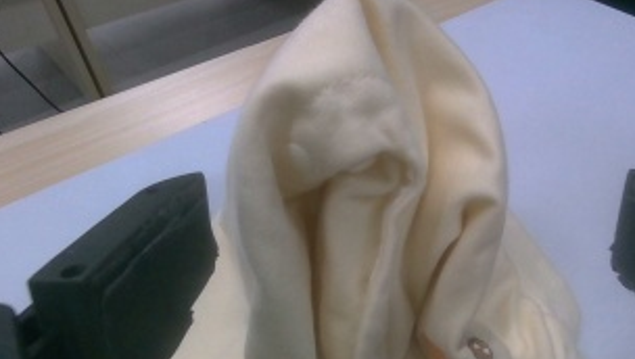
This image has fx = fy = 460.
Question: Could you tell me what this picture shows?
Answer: A bunched-up piece of cream fabric stands in folds on a pale surface between the dark fingers of a gripper.

Question: I want to know how far the spot at pixel (422,320) is from the camera. Measure in centimetres. Roughly is fine. Digits only.
Answer: 14

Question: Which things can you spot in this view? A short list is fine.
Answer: Cream fabric, dark gripper fingers, a pale tabletop with a wooden edge

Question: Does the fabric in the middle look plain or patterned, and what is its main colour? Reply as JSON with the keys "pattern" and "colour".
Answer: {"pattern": "plain", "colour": "cream"}

Question: is the camera less than 13 cm away from the spot at pixel (521,243)
Answer: No

